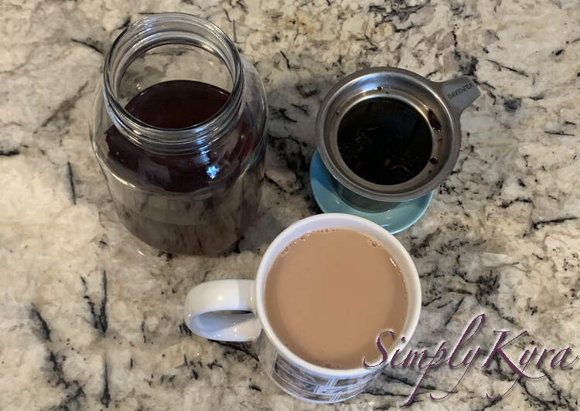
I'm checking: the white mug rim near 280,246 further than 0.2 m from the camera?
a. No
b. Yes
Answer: b
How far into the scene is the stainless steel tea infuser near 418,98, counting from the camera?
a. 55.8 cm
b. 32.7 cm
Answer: a
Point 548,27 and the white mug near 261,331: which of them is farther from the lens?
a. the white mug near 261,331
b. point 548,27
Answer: b
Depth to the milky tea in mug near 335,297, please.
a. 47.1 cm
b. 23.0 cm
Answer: a
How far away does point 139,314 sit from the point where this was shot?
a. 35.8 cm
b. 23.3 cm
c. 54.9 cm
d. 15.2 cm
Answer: c
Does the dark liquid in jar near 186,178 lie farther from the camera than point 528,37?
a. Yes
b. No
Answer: b
